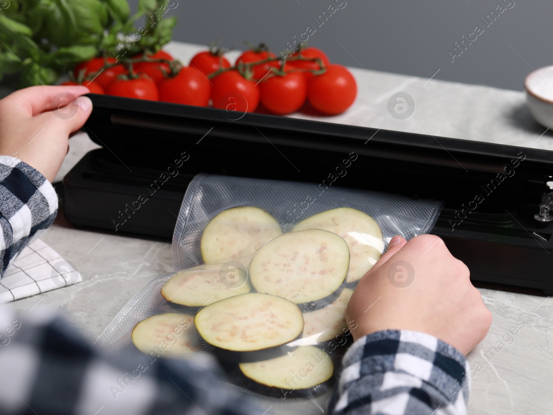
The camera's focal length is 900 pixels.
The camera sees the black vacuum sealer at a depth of 24 inches.
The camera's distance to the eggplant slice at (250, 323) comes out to 21 inches.
